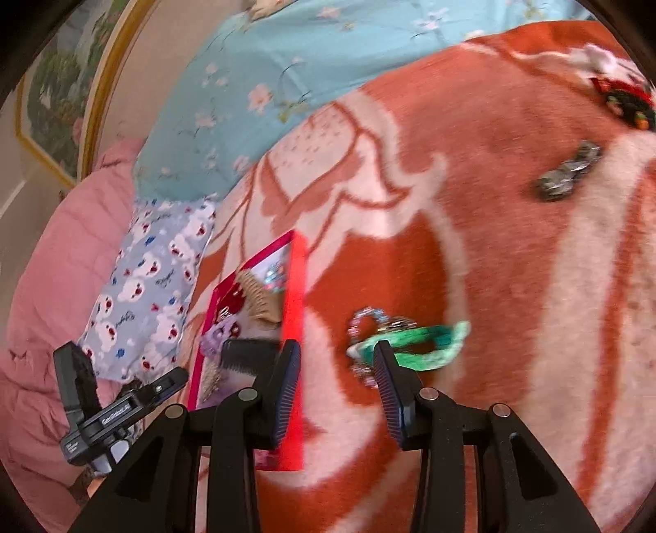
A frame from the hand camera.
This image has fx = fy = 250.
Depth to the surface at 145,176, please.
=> 22.5 inches
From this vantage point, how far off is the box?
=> 11.1 inches
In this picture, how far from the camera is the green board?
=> can't see any green board
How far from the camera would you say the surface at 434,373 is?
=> 6.1 inches
